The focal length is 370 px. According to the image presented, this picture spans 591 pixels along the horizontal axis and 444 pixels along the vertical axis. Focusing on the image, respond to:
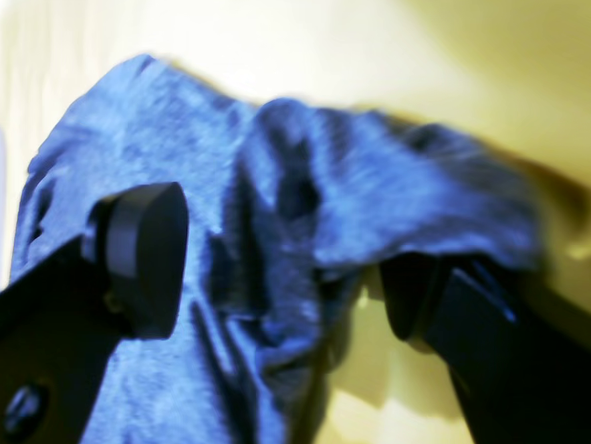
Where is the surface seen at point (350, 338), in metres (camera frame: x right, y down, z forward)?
(0.018, 0.039, 0.121)

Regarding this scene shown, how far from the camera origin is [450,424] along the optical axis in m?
0.114

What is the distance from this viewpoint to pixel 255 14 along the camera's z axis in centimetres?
15.1

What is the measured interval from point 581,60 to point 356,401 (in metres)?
0.123

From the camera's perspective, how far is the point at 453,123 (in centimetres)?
10.6

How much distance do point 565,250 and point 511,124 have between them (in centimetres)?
3.6

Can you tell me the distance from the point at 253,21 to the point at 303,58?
0.107 feet

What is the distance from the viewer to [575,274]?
0.095 m

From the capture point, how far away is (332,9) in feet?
0.425

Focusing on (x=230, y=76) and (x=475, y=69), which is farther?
(x=230, y=76)

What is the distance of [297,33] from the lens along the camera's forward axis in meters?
0.139

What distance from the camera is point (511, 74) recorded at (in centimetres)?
9.7

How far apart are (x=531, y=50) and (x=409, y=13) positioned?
0.038 meters

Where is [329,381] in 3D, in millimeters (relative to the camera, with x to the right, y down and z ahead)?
(12, 55, 125)

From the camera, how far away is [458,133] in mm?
105

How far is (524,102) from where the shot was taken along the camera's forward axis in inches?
3.75

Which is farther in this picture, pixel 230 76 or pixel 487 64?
pixel 230 76

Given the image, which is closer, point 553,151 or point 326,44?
point 553,151

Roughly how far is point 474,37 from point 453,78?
0.011 metres

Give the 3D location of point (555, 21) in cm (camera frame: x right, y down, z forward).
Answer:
(6.4, -5.0, 9.0)

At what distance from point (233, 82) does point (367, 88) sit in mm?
60
